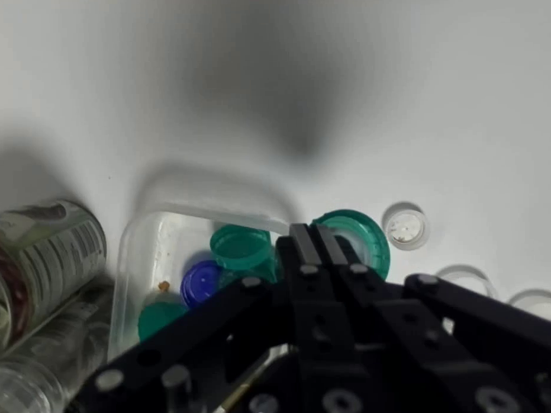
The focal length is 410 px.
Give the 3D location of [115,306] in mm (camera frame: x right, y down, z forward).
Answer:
(-112, 70, 274)

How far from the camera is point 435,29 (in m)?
0.254

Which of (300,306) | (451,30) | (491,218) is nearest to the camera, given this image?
(300,306)

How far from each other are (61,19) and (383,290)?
0.883 feet

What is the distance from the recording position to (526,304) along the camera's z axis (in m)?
0.284

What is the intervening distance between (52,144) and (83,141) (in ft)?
0.077

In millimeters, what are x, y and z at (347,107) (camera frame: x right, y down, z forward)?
(45, -63, 264)

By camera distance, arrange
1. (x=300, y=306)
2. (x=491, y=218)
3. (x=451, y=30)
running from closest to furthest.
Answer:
(x=300, y=306), (x=451, y=30), (x=491, y=218)

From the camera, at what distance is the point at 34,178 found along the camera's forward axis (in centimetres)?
28.1

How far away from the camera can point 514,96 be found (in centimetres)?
26.0

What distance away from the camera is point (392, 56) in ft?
0.846

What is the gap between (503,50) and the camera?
256mm

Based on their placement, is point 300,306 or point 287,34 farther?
point 287,34

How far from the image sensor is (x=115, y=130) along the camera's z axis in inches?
10.72

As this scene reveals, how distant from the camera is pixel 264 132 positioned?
10.59 inches

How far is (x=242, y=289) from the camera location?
119mm

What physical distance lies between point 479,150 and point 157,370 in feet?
0.808

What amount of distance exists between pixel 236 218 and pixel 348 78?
0.379ft

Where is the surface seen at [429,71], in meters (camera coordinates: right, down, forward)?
(0.093, -0.082, 0.259)

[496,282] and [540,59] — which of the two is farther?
[496,282]

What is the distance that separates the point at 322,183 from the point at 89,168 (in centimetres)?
16.4

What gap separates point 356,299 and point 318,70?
0.604 ft
